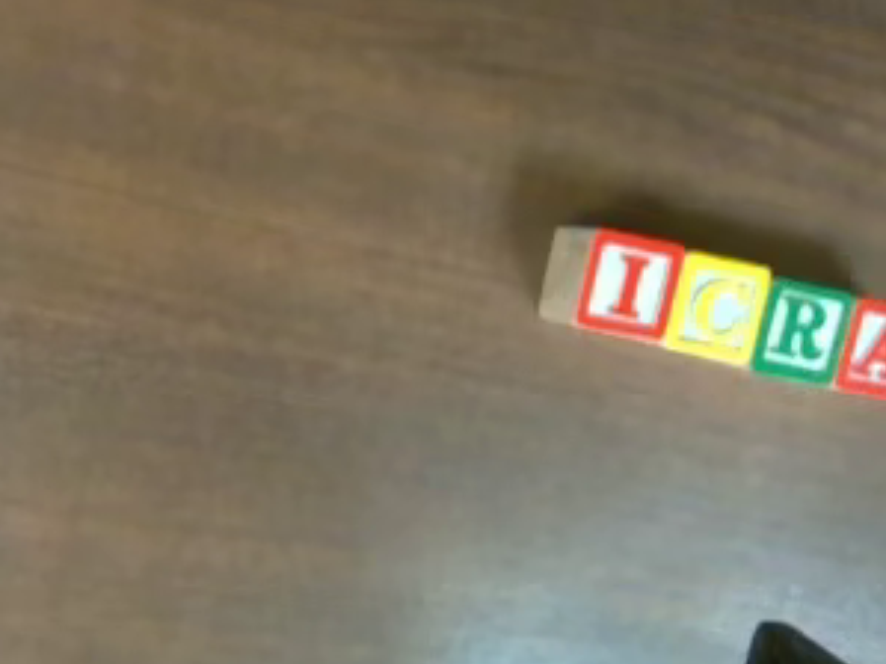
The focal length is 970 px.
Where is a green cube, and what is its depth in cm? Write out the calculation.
Location: (807, 324)
Opposite edges: (791, 378), (816, 287)
Span in the image = √((816 - 791)² + (378 - 287)²) = 94 px
Real span ≈ 2.9 cm
Depth = focal length × real span / span in the image = 970 × 2.9 / 94 = 29.9 cm
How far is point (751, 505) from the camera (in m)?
0.341
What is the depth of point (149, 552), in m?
0.310
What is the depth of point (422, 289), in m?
0.309
